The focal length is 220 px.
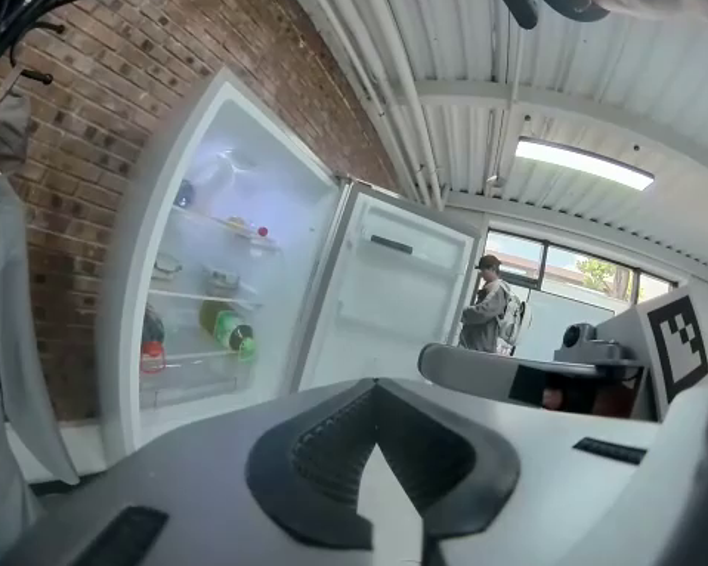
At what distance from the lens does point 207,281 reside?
0.73 meters

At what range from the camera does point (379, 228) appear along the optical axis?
65.7 cm

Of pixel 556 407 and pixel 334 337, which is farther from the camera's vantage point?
pixel 334 337

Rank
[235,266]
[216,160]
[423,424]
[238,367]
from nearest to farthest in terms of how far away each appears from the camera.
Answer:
[423,424] → [216,160] → [238,367] → [235,266]

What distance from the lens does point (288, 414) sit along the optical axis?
2.96 inches

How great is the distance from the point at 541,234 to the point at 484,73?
232.1 centimetres

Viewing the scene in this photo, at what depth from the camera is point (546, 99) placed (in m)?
0.93

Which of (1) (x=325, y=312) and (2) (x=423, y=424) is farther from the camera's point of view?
(1) (x=325, y=312)

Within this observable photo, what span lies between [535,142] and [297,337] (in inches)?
77.96

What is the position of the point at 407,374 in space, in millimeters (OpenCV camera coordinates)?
(167, 299, 681)

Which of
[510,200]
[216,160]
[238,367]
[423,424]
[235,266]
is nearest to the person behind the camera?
[423,424]

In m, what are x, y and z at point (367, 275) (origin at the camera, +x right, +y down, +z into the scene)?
(0.039, -0.022, 0.656)

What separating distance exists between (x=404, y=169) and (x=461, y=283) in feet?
6.74

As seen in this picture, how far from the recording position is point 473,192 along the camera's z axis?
2826mm

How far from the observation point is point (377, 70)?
3.608 feet

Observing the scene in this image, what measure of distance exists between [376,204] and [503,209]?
2.90 metres

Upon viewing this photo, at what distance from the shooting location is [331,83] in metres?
1.18

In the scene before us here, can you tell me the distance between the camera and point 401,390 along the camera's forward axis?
0.09 metres

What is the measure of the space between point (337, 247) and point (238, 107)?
0.43 m

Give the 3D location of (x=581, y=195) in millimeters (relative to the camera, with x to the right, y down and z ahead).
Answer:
(2789, -1057, 1816)

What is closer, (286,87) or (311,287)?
(311,287)

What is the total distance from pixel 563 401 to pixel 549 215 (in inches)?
138.93

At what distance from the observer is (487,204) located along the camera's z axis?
2.70 m
